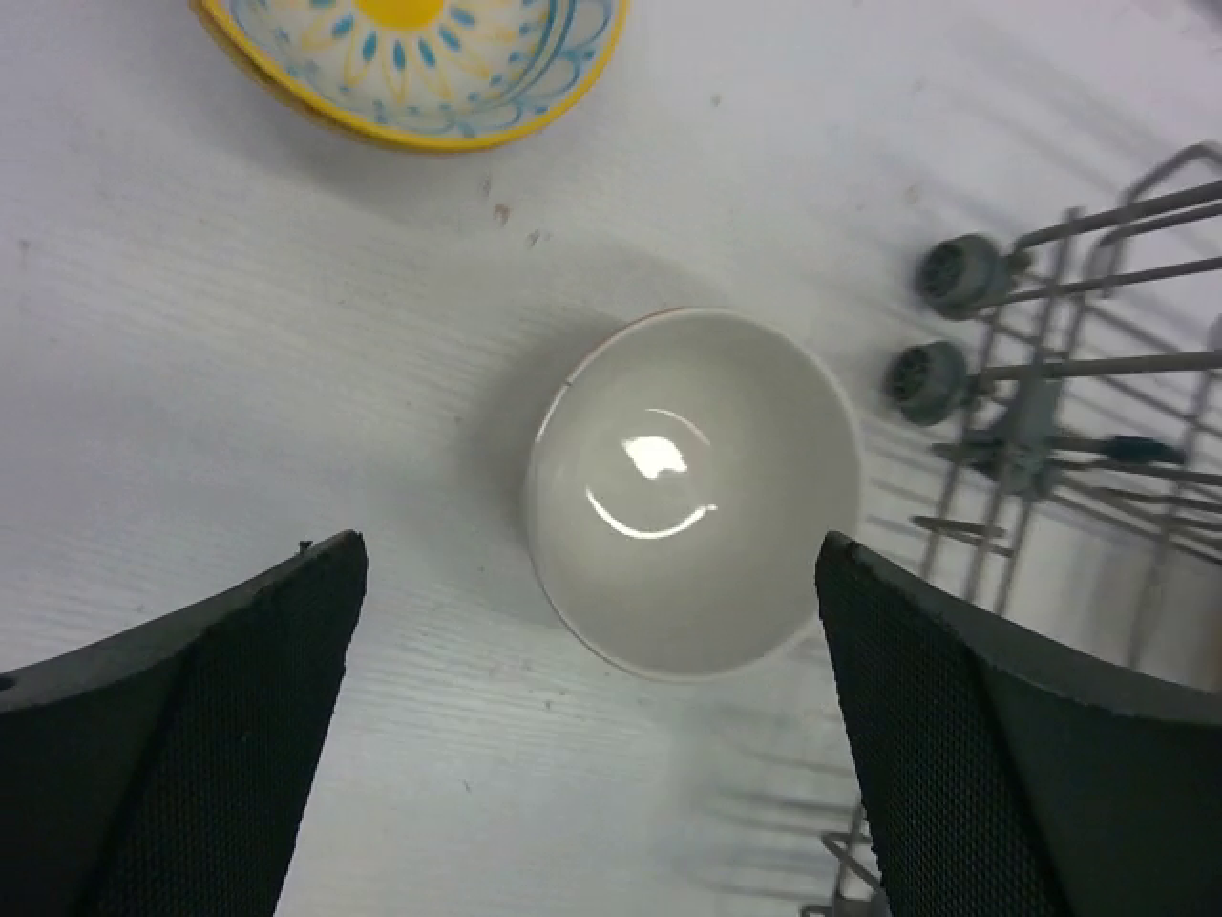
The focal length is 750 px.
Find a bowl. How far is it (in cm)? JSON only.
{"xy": [694, 472], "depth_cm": 29.3}
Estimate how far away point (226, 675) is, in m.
0.10
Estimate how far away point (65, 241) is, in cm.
22.0
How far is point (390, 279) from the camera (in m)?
0.25
